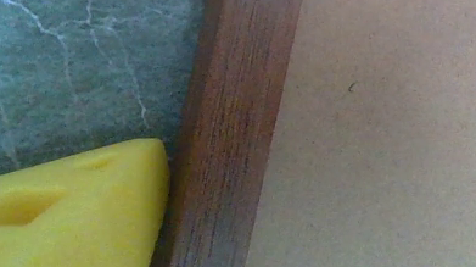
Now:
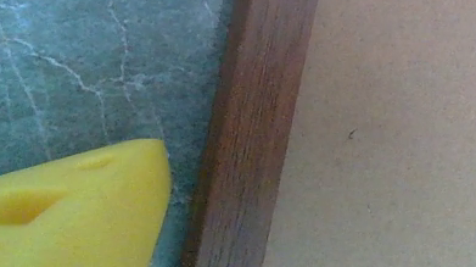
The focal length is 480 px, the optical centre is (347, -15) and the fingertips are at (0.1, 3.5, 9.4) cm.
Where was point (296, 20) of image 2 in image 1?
out of view
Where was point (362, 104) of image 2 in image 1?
[363, 53]
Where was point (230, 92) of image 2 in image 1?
[216, 39]
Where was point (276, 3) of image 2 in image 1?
out of view
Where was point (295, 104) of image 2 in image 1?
[289, 53]
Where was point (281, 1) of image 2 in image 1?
out of view
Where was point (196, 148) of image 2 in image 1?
[176, 102]
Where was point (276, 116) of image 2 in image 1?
[268, 70]
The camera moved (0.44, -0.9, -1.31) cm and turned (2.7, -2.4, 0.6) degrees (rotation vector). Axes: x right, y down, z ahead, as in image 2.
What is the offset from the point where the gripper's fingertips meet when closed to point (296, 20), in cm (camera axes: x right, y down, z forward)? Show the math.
Match in image 1: out of view, so can't triangulate
Estimated depth ≈ 11.0 cm
Right of the camera = (x - centre x) × depth / focal length = (296 - 347) × 11.0 / 480 = -1.2 cm
Down from the camera = (y - centre y) × depth / focal length = (20 - (-15)) × 11.0 / 480 = 0.8 cm
From the fingertips = (right, down, depth) - fingertips = (-1.2, 0.8, 11.0) - (0.1, 3.5, 9.4) = (-1.3, -2.7, 1.6) cm
Between the fingers? no
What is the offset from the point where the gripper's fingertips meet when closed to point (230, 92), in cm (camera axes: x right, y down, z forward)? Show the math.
Match in image 1: (216, 39)
Lens distortion: small
With the camera's turn undone = (216, 39) rotated by (-2.7, 2.4, -0.6) degrees = (237, 63)
Parallax in y = 63 - 92 = -29 px
Pixels from centre = 63 - (-15) = 78 px
Depth = (focal length × move down - pixels from centre × move ahead) / parallax = (480 × (-0.9) - 78 × (-1.31)) / (-29) = (-432 - (-102.18)) / (-29) = -329.82 / (-29) = 11.4 cm
Right of the camera = (x - centre x) × depth / focal length = (230 - 347) × 11.4 / 480 = -2.8 cm
Down from the camera = (y - centre y) × depth / focal length = (92 - (-15)) × 11.4 / 480 = 2.5 cm
From the fingertips = (right, down, depth) - fingertips = (-2.8, 2.5, 11.4) - (0.1, 3.5, 9.4) = (-2.9, -1.0, 2.0) cm
Between the fingers? no
